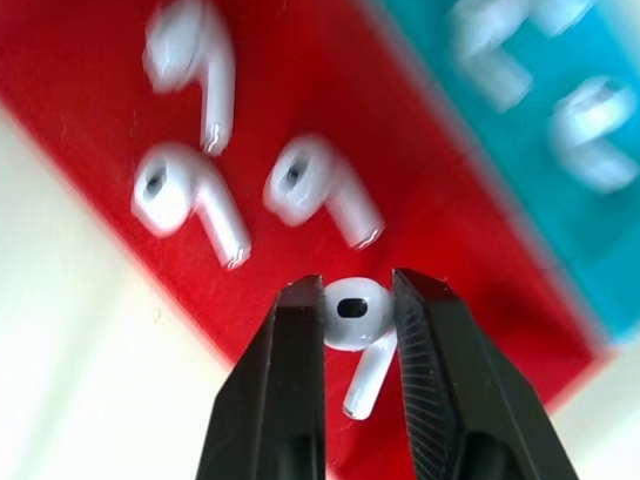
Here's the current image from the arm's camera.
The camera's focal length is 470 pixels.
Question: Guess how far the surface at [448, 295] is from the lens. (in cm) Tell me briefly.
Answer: The estimated depth of the surface at [448, 295] from the camera is 8.0 cm.

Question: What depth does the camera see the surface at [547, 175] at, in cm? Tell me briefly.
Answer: Looking through the camera, the surface at [547, 175] is about 13.4 cm away.

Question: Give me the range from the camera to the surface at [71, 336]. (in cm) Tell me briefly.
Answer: The camera is separated from the surface at [71, 336] by 13.9 cm.

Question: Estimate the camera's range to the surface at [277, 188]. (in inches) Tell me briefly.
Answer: The surface at [277, 188] is at a depth of 4.9 in.

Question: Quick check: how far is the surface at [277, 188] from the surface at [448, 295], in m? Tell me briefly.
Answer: The surface at [448, 295] lies at a distance from the surface at [277, 188] of about 0.061 m.

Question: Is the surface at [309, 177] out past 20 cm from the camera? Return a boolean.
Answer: false

